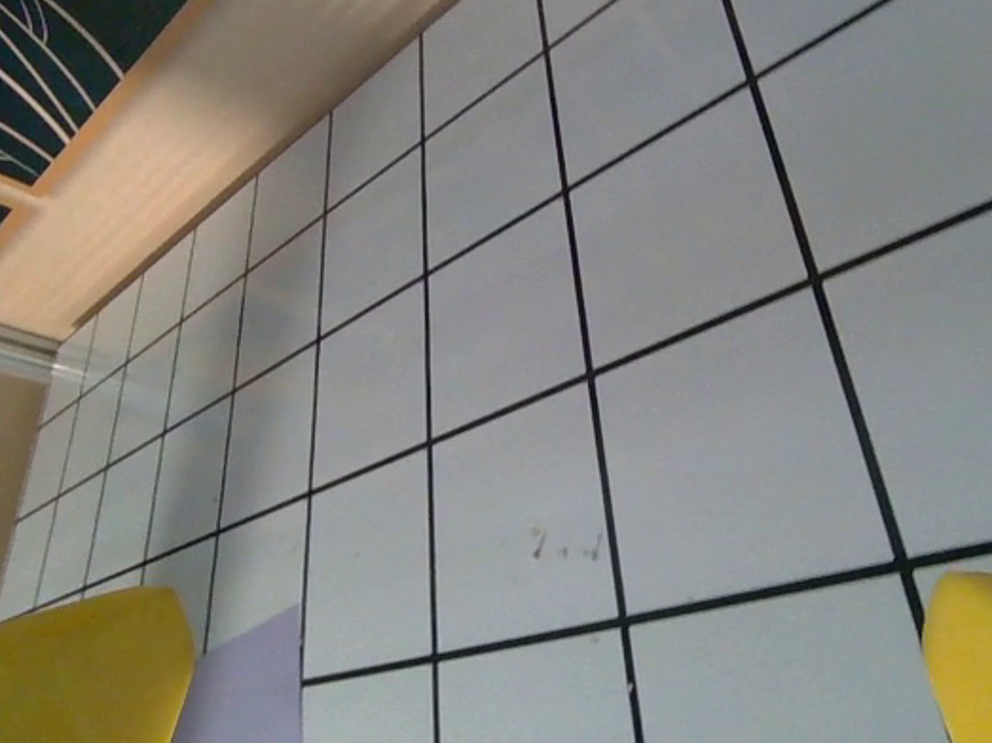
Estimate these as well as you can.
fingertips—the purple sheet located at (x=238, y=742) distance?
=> approx 0.388 metres
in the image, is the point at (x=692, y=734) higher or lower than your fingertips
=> lower
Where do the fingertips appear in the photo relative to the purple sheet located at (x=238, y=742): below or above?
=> above
